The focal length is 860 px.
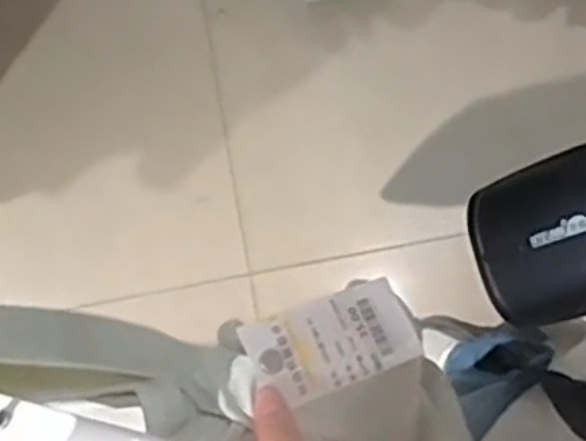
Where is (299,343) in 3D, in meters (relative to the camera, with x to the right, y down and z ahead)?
(0.003, 0.060, 0.420)

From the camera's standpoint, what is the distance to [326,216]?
136.1 centimetres

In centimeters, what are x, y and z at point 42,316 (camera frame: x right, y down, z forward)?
(-19.6, 7.5, 68.5)

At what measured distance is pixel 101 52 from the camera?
1.401m

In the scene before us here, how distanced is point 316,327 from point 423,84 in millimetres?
1023

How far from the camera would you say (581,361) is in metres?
0.487

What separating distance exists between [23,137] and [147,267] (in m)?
0.293

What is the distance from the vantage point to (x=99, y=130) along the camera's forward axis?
1.381 metres

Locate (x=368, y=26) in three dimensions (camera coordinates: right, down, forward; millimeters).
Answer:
(123, -316, 1396)

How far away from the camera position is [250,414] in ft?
1.312

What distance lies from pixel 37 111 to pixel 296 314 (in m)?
1.080

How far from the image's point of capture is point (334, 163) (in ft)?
4.525

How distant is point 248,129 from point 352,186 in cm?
18.9

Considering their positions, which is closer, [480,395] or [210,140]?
[480,395]

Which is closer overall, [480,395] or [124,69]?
[480,395]

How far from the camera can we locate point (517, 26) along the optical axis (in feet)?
4.626

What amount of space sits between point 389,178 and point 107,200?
1.465ft

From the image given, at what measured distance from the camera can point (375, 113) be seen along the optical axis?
138.7 centimetres

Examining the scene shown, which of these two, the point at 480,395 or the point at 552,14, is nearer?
the point at 480,395

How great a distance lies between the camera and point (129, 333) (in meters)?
0.728

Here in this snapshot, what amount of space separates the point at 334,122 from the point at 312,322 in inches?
38.79
